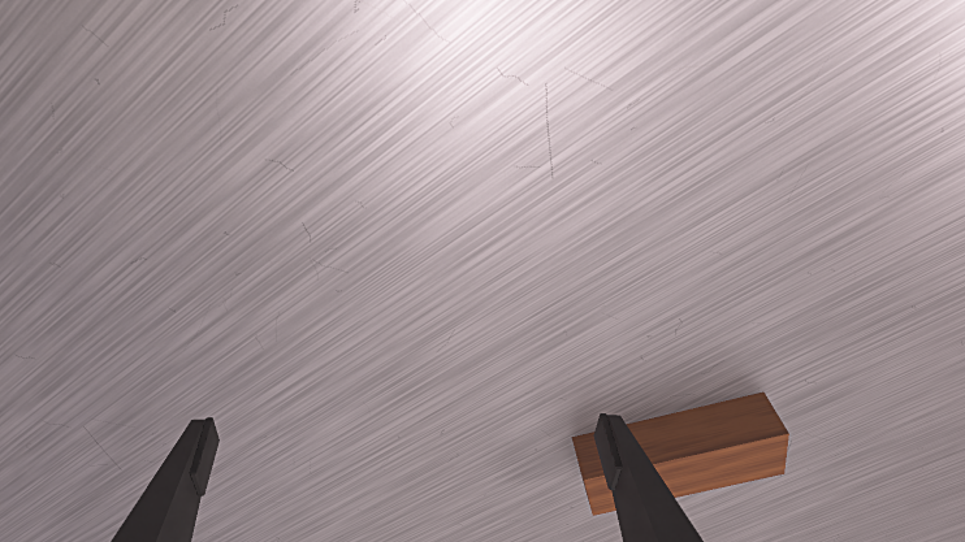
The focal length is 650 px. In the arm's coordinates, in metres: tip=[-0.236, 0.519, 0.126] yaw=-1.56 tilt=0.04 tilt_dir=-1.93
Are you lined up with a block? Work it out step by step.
Block: pixel (697, 449)
Where the gripper would land: (396, 192)
Offset right in the picture ≈ 0.142 m
Offset up in the picture ≈ -0.128 m
Picture right, in the arm's axes = (cos(yaw), sin(yaw)) = (cos(-1.56), sin(-1.56)) = (0.011, -1.000)
Picture up, in the arm's axes = (-sin(yaw), cos(yaw)) = (1.000, 0.011)
Move = offset right × picture right + offset up × picture up = 0.142 × (0.011, -1.000) + (-0.128) × (1.000, 0.011) = (-0.126, -0.143) m
New position = tip + move = (-0.236, 0.519) + (-0.126, -0.143) = (-0.362, 0.376) m
Distance to move = √((-0.126)² + (-0.143)²) = 0.191 m
Lined up (within 0.02 m)? 0.191 ≥ 0.02, so no
